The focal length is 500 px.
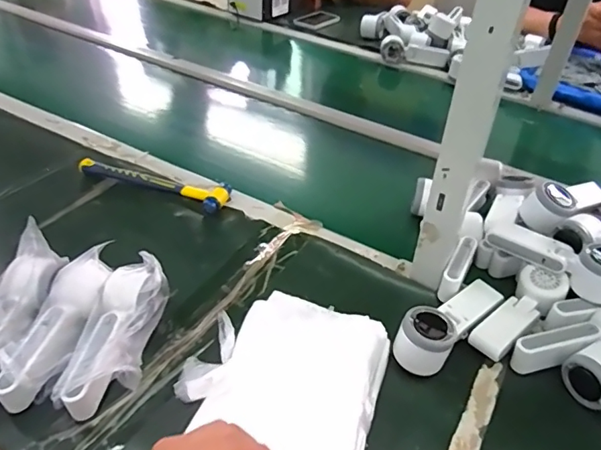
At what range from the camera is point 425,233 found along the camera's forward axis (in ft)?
1.953

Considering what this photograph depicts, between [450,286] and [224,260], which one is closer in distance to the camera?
[450,286]

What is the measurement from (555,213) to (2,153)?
2.834ft

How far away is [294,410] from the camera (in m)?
0.474

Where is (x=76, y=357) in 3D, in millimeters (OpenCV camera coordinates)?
(-216, 128, 500)

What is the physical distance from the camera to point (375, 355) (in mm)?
518

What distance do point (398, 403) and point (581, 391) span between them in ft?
0.637

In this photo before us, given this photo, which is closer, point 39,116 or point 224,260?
point 224,260

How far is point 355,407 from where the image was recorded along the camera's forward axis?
0.477m

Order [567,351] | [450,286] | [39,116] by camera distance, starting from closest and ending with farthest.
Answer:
[567,351] < [450,286] < [39,116]

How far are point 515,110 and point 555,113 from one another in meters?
0.085

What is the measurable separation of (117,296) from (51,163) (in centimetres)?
38.4

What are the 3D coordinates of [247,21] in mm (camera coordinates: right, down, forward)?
(-147, -570, 1408)

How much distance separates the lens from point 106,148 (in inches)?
34.78

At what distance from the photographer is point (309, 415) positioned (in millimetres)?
472

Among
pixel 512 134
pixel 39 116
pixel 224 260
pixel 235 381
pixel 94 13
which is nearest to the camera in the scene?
pixel 235 381

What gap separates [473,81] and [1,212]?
0.670 metres

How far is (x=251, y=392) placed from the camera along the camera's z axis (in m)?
0.473

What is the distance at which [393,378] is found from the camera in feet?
1.773

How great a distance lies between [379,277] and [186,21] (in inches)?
49.58

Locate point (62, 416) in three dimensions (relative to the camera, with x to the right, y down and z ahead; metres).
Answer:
(-0.233, 0.189, 0.509)

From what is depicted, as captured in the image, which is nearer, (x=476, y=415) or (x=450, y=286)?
(x=476, y=415)

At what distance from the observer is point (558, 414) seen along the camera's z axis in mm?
509
